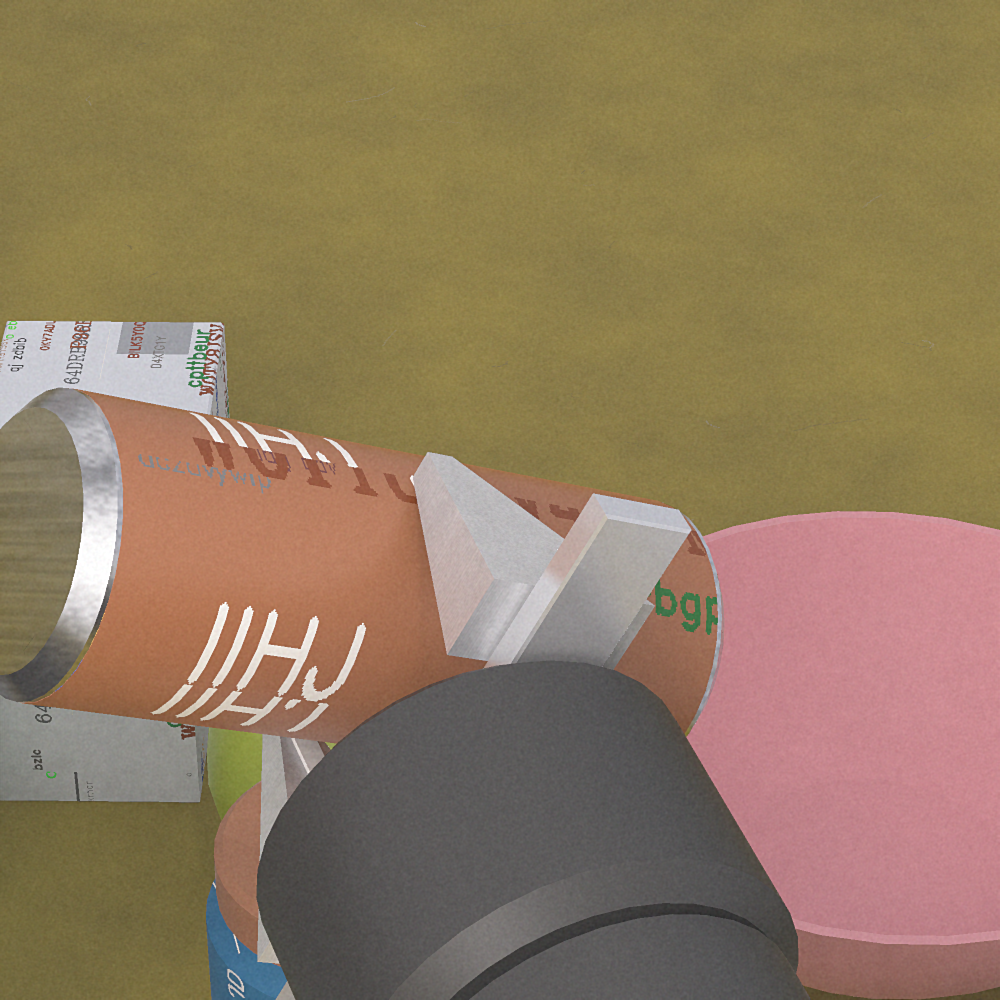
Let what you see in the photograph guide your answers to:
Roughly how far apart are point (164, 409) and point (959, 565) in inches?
15.17

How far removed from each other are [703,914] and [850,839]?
0.372 m

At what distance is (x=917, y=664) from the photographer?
2.894 feet

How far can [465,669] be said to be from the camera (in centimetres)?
55.6

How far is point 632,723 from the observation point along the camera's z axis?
19.91 inches

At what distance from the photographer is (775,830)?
853mm

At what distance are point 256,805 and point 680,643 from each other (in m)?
0.156

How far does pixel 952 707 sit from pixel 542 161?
345mm

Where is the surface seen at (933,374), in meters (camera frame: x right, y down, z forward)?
(0.140, -0.041, 1.040)

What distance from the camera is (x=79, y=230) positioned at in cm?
111.3

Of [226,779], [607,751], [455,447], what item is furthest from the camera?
[455,447]

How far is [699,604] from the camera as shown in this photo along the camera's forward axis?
584 millimetres

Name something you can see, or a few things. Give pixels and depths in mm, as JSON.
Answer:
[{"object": "can", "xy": [259, 573], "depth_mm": 529}]

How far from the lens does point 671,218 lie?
112.0 cm

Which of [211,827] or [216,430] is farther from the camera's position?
[211,827]

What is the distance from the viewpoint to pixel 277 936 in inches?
20.14

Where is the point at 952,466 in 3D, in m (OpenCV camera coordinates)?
(0.140, -0.010, 0.998)

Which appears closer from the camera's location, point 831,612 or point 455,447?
point 831,612
